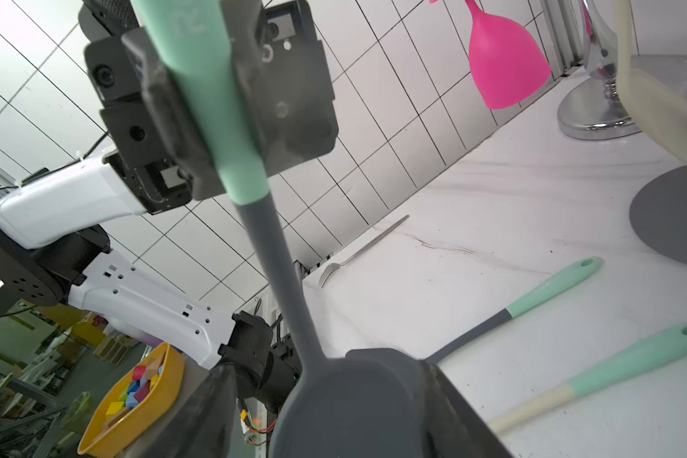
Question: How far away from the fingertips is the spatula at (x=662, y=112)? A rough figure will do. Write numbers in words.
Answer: Fourteen inches.

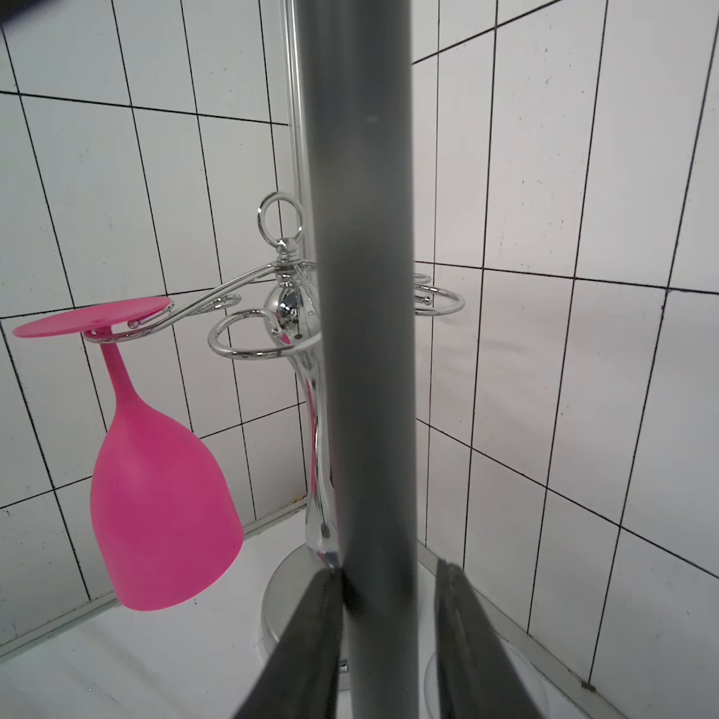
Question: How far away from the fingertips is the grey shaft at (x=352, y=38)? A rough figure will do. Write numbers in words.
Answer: Four inches.

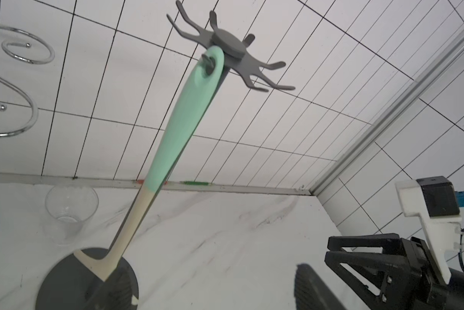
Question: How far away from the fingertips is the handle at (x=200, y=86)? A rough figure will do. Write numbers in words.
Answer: Four inches.

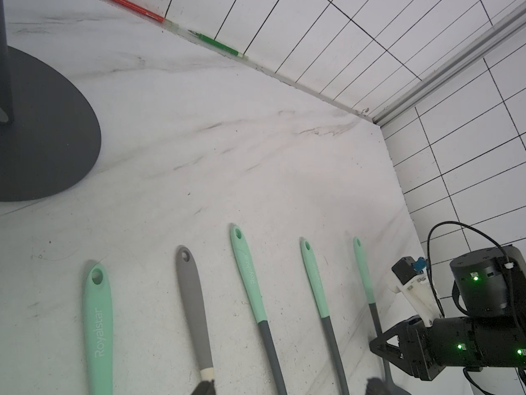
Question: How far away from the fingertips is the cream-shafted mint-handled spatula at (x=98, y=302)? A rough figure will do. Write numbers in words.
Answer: Eight inches.

